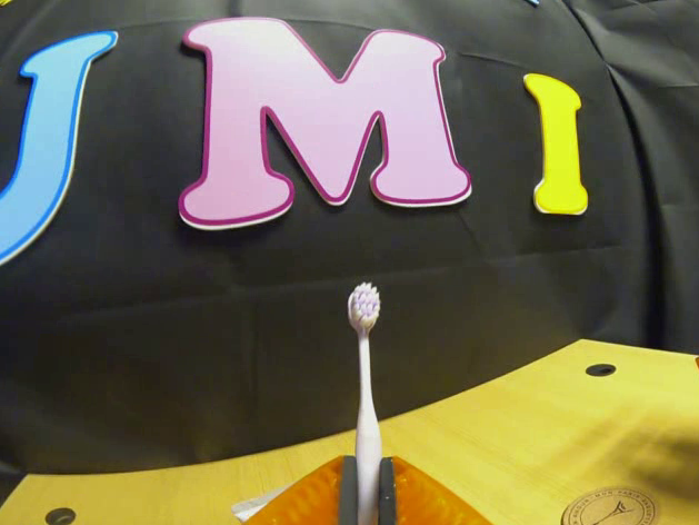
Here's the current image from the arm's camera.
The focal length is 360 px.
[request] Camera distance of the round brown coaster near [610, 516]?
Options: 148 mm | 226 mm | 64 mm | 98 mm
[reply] 148 mm
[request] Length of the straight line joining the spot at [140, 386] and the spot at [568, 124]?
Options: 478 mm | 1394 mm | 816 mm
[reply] 816 mm
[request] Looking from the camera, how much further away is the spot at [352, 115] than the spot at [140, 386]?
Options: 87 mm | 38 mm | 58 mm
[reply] 58 mm
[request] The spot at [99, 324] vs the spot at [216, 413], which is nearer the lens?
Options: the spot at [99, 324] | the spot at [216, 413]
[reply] the spot at [99, 324]
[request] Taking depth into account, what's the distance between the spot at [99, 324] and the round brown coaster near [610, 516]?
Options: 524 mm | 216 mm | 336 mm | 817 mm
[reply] 524 mm
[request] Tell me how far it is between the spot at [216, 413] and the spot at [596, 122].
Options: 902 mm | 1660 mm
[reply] 902 mm
